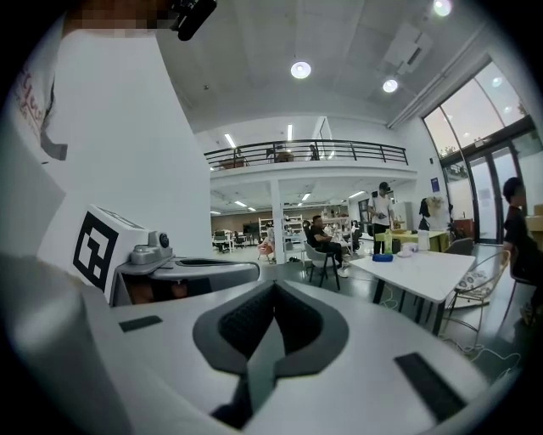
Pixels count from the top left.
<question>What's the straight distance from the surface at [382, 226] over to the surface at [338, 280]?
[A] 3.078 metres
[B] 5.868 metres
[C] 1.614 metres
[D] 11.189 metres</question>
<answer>[C]</answer>
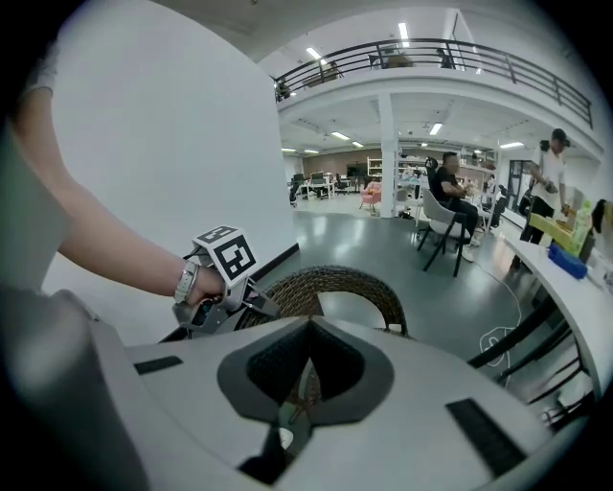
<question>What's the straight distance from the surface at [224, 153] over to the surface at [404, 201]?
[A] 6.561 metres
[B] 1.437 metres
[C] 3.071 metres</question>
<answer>[C]</answer>
